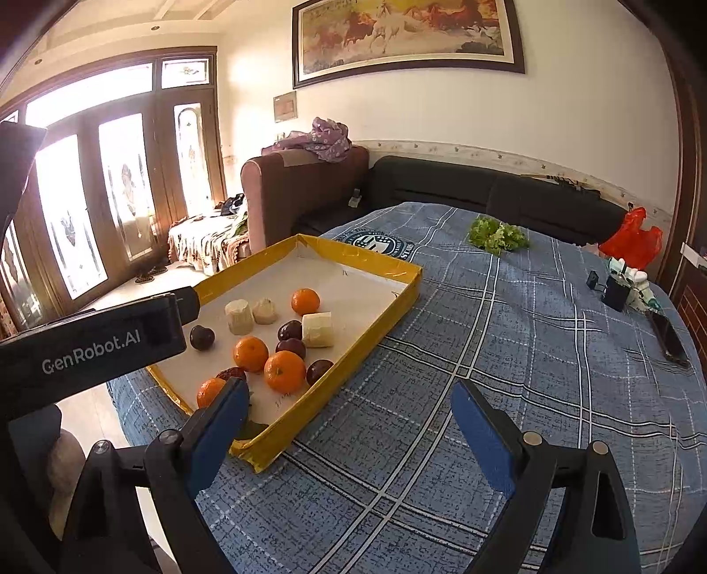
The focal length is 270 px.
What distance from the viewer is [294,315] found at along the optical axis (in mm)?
333

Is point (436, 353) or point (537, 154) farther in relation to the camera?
point (537, 154)

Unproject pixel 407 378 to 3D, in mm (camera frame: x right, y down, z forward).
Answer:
(56, 71, 252)

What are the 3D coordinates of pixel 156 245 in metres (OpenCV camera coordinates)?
(-2.169, -0.668, 2.444)

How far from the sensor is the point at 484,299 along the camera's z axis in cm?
35.5

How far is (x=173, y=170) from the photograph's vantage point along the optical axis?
227.9 centimetres

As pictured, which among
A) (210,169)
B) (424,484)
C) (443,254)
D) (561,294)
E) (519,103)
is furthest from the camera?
(210,169)

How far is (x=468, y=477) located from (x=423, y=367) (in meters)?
0.12

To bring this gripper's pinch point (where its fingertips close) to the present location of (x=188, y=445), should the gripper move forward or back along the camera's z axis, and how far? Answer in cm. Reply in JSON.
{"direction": "back", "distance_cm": 6.8}

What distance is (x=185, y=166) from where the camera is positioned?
240.3cm

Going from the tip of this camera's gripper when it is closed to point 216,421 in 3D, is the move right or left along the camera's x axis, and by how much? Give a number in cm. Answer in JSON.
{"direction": "left", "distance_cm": 4.5}

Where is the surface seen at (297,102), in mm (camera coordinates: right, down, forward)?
(-472, -1827, 1919)

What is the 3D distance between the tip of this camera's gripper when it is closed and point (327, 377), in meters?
0.08

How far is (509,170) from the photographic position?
133.0 cm

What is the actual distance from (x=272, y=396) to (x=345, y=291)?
18.9 centimetres

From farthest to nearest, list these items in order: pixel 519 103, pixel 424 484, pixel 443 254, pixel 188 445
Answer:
1. pixel 519 103
2. pixel 443 254
3. pixel 424 484
4. pixel 188 445

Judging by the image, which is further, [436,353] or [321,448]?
[436,353]

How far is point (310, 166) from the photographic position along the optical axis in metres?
1.40

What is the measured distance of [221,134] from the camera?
8.525ft

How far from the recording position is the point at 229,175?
9.406 feet

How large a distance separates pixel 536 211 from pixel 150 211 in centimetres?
343.3

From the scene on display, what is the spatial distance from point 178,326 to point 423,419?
0.20 meters

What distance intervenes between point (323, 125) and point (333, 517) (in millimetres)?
1696

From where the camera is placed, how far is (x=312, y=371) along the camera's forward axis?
23.5cm

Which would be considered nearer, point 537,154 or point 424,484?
point 424,484

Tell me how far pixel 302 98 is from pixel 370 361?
250.7 centimetres

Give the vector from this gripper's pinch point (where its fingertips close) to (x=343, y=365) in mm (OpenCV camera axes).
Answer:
(-6, 15, 96)
